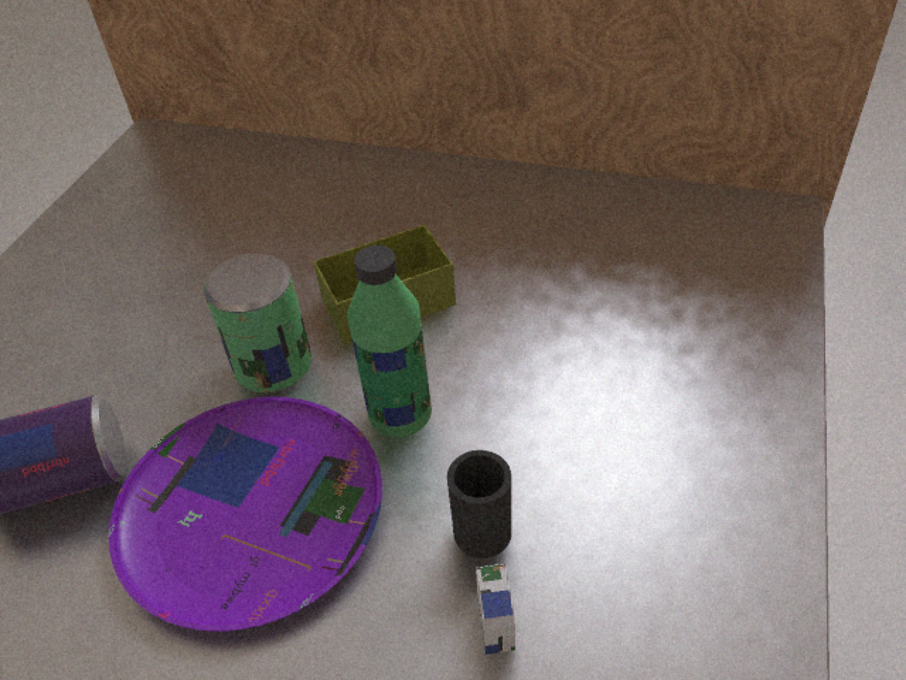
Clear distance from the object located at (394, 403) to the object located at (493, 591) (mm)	166
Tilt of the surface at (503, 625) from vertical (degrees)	1
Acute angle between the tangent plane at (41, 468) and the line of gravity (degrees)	32
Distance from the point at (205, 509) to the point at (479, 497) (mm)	239
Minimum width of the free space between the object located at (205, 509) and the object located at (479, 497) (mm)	57
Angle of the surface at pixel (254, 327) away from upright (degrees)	0
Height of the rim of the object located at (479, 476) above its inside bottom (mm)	73
